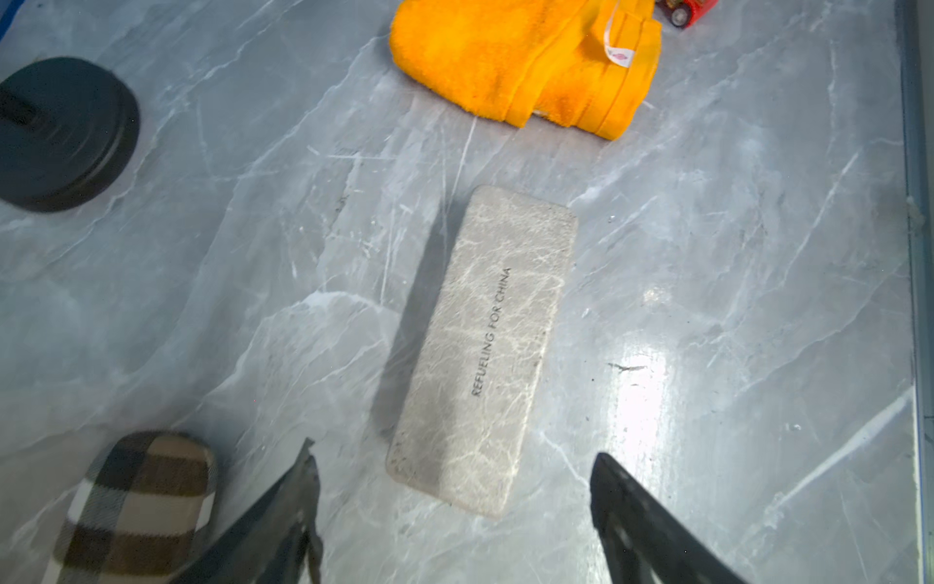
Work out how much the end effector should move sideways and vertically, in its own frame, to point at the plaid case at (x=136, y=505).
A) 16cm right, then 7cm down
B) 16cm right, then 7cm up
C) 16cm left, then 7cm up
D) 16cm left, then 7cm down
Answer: D) 16cm left, then 7cm down
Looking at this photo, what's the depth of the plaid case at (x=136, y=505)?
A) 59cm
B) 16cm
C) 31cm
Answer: B) 16cm
